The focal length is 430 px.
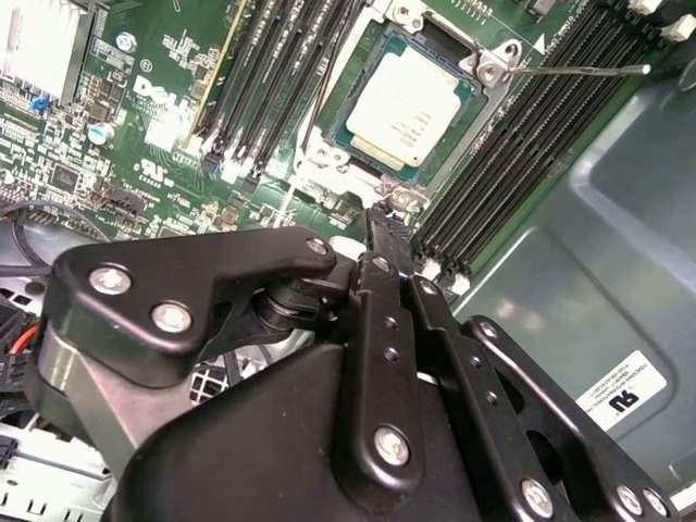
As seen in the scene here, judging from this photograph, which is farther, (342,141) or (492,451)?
(342,141)

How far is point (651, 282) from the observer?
156 mm

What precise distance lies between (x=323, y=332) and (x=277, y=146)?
12.3cm

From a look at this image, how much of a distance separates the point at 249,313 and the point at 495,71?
0.507ft

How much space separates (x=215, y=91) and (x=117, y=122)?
5.2cm

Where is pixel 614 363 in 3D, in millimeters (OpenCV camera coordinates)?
(98, 39, 155)

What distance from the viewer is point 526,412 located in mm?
107

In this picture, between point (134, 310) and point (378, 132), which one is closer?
point (134, 310)

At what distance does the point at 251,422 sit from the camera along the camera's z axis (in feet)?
0.212

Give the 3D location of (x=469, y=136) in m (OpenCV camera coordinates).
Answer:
(0.060, -0.059, 0.210)

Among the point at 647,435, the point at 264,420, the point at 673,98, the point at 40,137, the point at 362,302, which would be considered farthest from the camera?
the point at 40,137

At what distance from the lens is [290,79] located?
0.194 metres

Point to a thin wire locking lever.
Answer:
(576, 71)

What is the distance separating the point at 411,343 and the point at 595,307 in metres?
0.117

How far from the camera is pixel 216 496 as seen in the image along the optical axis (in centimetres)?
5.3

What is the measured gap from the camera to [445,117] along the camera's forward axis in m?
0.199

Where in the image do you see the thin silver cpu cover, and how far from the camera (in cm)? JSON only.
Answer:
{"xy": [462, 121], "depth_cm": 20.7}

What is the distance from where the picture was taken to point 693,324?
5.39 inches

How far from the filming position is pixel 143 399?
0.067 meters
